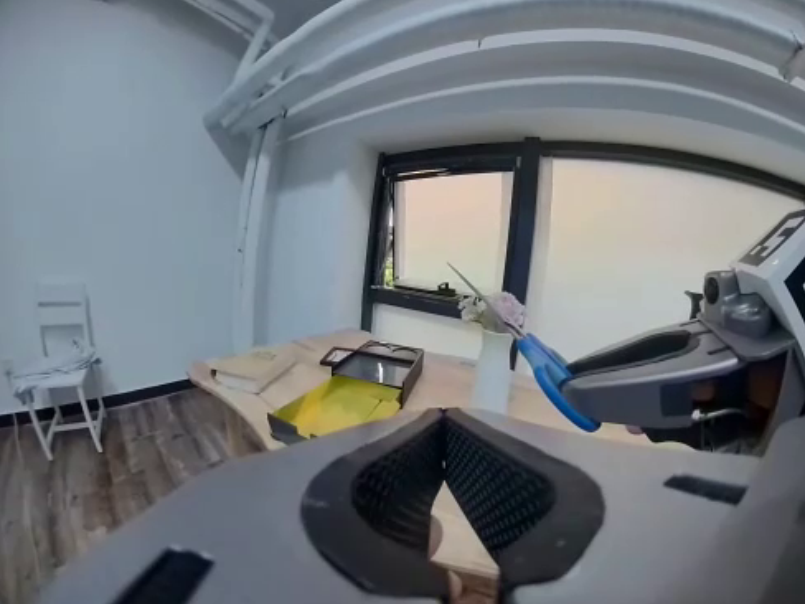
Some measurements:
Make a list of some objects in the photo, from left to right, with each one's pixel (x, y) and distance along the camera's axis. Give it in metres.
- book: [253, 372], 0.553 m
- yellow paper: [342, 403], 0.571 m
- black tray: [393, 365], 0.711 m
- white vase: [492, 380], 0.548 m
- pink flower: [508, 309], 0.510 m

